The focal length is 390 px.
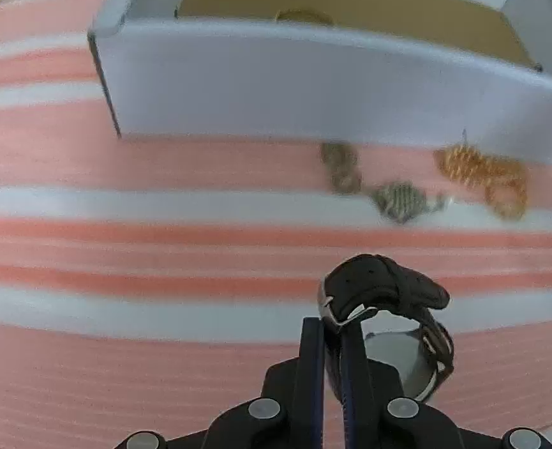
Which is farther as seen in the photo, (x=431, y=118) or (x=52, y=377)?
(x=431, y=118)

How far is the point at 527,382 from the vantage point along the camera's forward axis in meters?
0.223

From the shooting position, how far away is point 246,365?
0.219m

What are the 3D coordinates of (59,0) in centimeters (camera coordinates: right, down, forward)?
(-27.1, -26.5, 36.6)

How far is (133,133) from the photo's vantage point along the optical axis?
0.921 ft

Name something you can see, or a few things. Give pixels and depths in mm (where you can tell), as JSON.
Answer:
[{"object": "black wristwatch", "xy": [383, 299], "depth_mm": 112}, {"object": "bronze bracelet", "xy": [383, 191]}, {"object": "orange bead necklace", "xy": [485, 178]}, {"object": "white box", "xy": [351, 89], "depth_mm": 249}]

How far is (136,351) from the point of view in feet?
0.708

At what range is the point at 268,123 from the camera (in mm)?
280

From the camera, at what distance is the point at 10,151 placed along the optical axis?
26.9 cm

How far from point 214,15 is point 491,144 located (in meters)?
0.295

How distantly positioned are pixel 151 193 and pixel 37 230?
0.089m

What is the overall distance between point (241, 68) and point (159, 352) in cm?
17.8

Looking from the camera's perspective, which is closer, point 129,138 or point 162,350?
point 162,350

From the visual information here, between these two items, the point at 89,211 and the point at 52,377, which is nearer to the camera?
the point at 52,377

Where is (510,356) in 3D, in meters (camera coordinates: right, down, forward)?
(0.164, 0.095, 0.232)

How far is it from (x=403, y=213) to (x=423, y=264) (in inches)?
1.52

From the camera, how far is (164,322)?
0.742 ft

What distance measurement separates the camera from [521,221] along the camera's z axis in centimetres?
28.7
